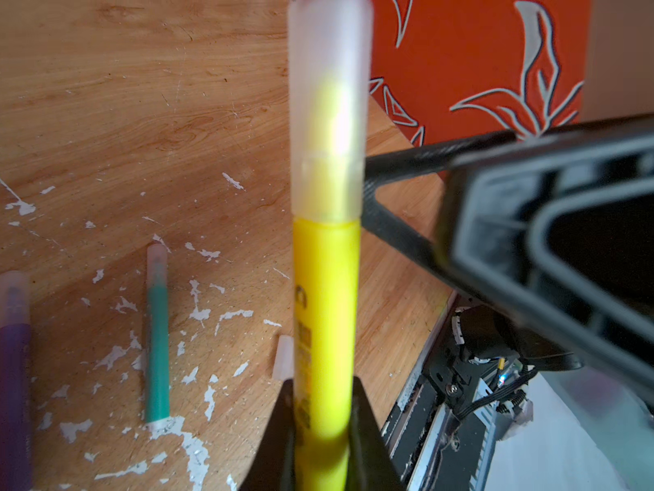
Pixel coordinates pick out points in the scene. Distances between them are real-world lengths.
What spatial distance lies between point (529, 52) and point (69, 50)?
646mm

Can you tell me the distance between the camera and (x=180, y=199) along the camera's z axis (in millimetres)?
277

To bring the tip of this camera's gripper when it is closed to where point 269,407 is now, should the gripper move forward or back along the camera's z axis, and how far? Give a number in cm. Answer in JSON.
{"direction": "forward", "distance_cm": 14.7}

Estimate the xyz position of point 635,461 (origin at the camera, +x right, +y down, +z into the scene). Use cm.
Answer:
(50.2, 33.0, 48.2)

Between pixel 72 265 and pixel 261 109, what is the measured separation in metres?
0.29

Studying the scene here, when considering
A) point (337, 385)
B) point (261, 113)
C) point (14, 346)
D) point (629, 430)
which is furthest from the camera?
point (629, 430)

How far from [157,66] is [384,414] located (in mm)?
460

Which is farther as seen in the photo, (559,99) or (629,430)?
(629,430)

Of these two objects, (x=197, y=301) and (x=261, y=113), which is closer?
(x=197, y=301)

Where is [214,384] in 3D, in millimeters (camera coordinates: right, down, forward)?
(-94, 108, 230)

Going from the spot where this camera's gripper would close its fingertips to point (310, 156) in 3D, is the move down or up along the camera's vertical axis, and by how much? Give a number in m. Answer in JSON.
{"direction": "up", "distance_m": 0.063}

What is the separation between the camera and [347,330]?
0.203 ft

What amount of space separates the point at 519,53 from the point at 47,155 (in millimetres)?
658

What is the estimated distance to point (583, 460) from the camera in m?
0.42

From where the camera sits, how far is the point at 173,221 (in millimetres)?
264

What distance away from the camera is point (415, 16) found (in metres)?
0.52

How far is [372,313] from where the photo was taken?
13.31 inches

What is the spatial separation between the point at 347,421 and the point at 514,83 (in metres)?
0.61

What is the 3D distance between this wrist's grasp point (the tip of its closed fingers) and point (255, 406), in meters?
0.17

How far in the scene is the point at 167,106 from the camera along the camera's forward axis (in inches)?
12.27

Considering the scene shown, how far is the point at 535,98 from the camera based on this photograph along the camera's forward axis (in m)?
0.48

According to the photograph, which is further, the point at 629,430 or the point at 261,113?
the point at 629,430

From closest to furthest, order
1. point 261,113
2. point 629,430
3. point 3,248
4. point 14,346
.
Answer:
point 14,346, point 3,248, point 261,113, point 629,430

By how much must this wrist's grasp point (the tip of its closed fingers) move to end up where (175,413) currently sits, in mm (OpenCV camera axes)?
(-112, 72, 114)

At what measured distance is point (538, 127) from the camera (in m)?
0.50

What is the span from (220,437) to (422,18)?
670mm

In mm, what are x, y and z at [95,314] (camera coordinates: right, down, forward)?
(-180, 50, 208)
